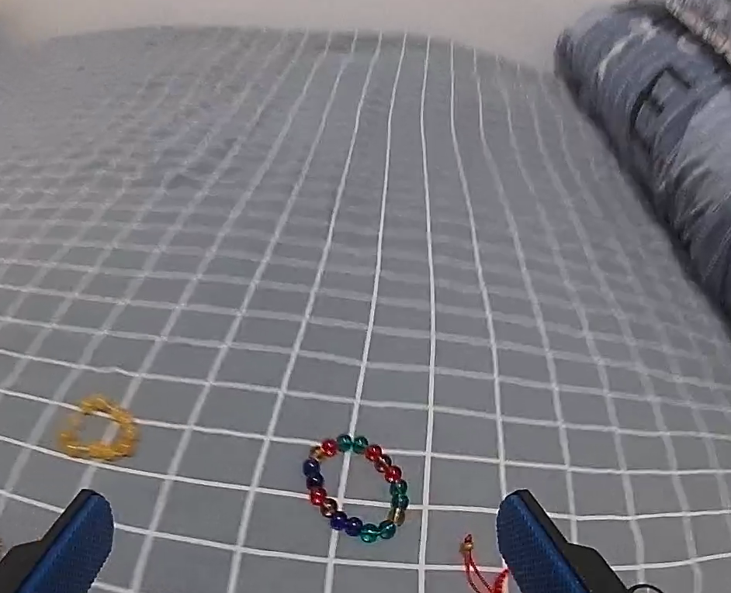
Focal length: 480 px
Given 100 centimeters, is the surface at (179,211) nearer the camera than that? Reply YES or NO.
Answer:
YES
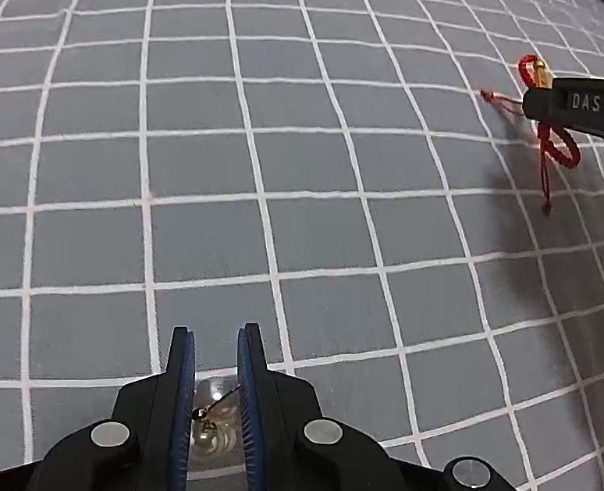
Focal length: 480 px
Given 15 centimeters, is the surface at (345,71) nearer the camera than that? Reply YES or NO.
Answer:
NO
